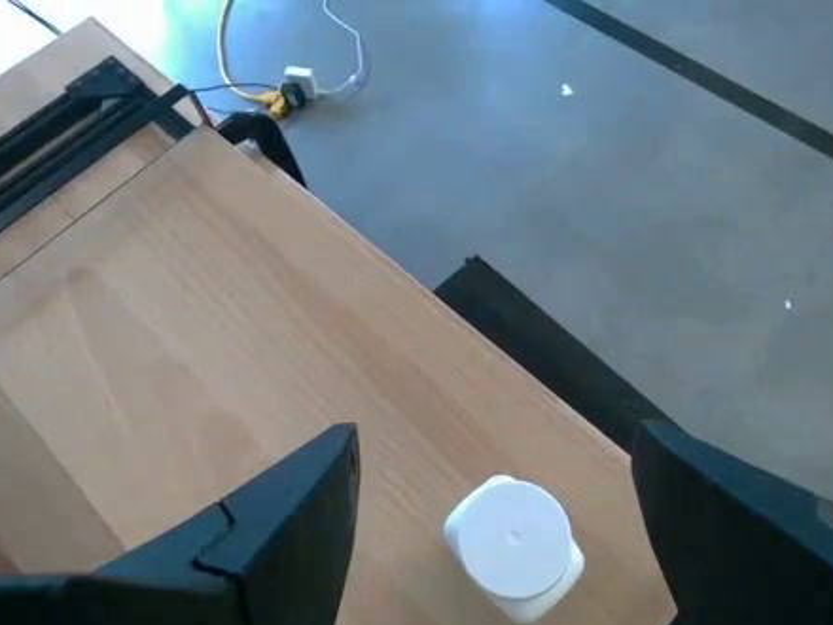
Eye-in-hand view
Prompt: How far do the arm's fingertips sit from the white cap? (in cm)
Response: ~11.0 centimeters

